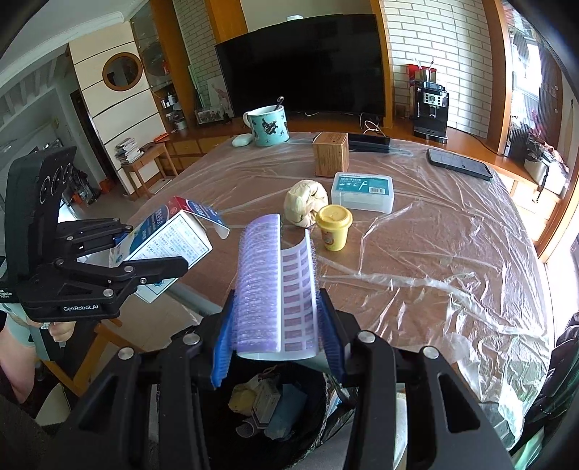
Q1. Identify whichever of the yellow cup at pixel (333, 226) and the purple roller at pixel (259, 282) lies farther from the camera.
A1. The yellow cup.

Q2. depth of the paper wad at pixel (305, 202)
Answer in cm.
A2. Around 23.6 centimeters.

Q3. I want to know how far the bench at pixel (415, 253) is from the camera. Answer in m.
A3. Around 0.207 meters.

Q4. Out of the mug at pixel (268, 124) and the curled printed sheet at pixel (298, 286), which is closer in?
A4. The curled printed sheet.

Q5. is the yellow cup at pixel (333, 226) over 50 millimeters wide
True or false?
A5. False.

